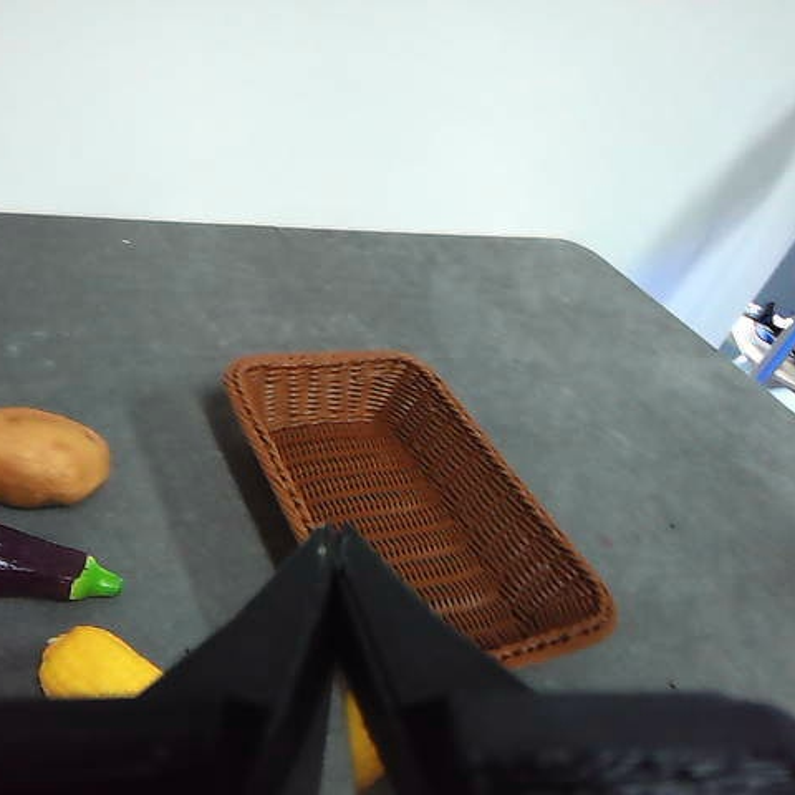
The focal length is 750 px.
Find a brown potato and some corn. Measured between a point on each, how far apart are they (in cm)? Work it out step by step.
Brown potato: pixel (25, 456), depth ≈ 46.0 cm
Corn: pixel (86, 663), depth ≈ 38.0 cm
Offset across the image ≈ 11.7 cm
Depth offset = 46.0 − 38.0 = 8.0 cm
Total distance = √(offset across the image² + depth offset²) = √(11.7² + 8.0²) = 14.2 cm
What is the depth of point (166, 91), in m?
0.748
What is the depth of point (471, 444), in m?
0.596
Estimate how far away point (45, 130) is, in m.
0.720
